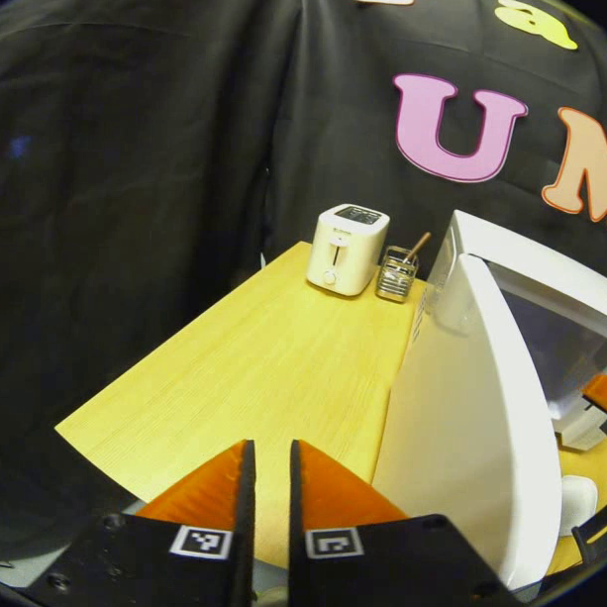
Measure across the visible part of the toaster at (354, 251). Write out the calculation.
True span: about 13.0 cm
Endpoints: (312, 241), (378, 258)
Span in pixels = sqrt((378 - 312)^2 + (258 - 241)^2) = 68 px
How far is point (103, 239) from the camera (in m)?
0.444
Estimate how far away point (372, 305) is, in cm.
59.6
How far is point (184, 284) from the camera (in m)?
0.630
